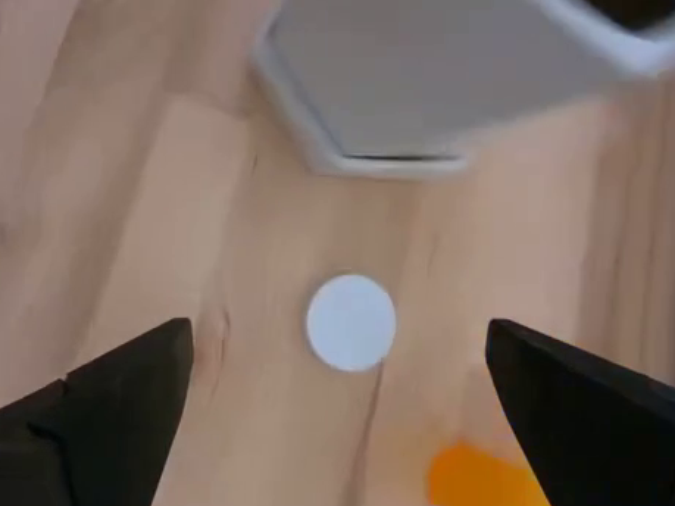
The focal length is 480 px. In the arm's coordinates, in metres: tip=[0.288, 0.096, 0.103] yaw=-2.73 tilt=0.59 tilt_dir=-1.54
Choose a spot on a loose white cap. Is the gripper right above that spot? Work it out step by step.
Loose white cap: pixel (350, 322)
Where the gripper would land: (264, 340)
Error right in the image ≈ 0.042 m
Error up in the image ≈ 0.008 m
Image right, in the arm's axes = (cos(yaw), sin(yaw)) = (cos(-2.73), sin(-2.73)) = (-0.916, -0.400)
Image up, in the arm's axes = (-sin(yaw), cos(yaw)) = (0.400, -0.916)
Move = error right × image right + error up × image up = 0.042 × (-0.916, -0.400) + 0.008 × (0.400, -0.916) = (-0.035, -0.024) m
Goal = tip + move = (0.288, 0.096) + (-0.035, -0.024) = (0.253, 0.072) m
Length of the move = √((-0.035)² + (-0.024)²) = 0.042 m
Lined up (within 0.02 m)? 0.042 ≥ 0.02, so no
